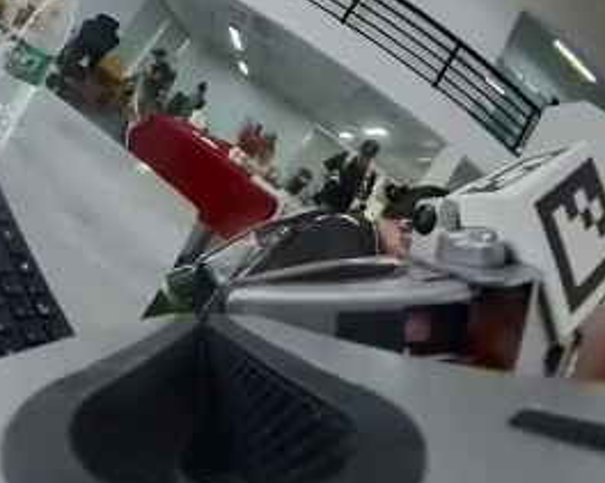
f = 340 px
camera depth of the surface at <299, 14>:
139.7 inches.
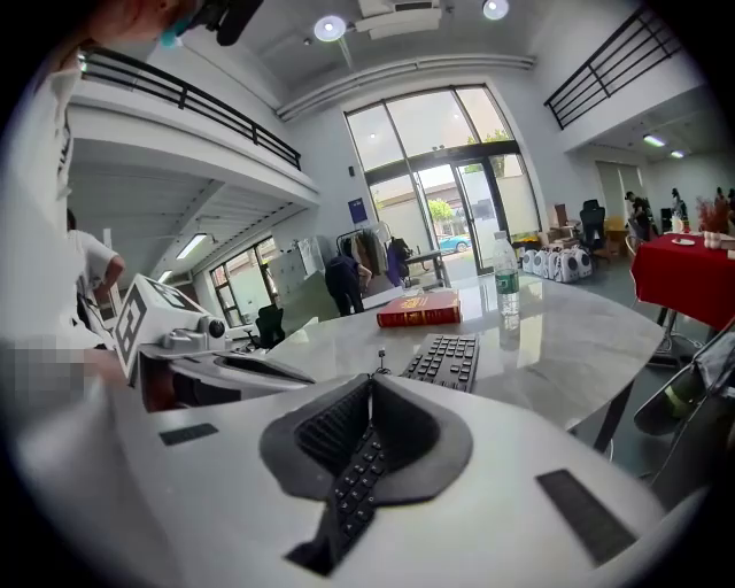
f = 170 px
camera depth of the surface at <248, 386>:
3.3 inches.
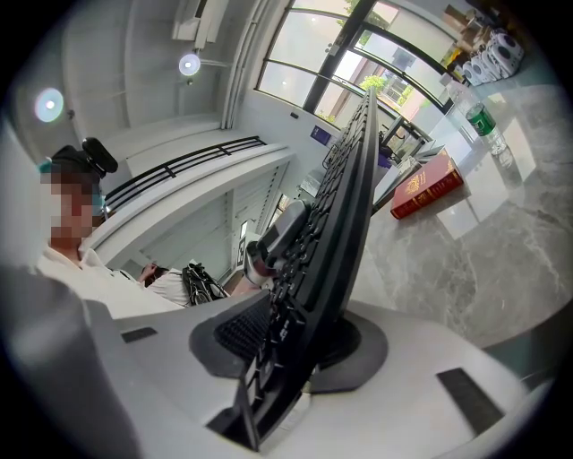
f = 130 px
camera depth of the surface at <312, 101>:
93.9 inches.
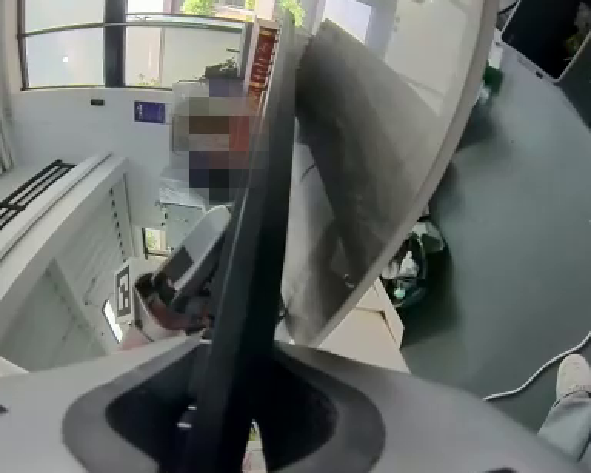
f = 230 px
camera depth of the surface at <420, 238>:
29.1 inches.
